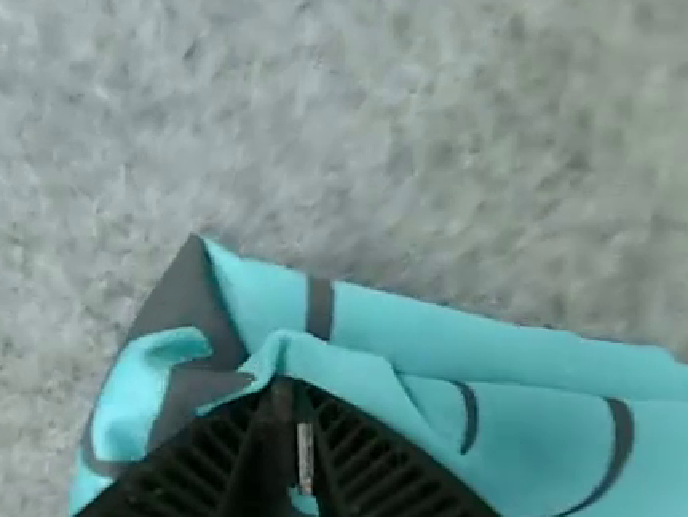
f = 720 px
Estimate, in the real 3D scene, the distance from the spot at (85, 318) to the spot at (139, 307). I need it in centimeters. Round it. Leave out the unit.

1

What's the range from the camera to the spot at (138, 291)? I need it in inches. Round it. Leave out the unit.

5

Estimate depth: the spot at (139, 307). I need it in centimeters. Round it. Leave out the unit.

12

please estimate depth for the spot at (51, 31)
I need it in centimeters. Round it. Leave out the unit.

11

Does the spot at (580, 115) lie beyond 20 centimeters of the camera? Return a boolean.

false

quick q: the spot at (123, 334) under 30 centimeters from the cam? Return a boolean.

true

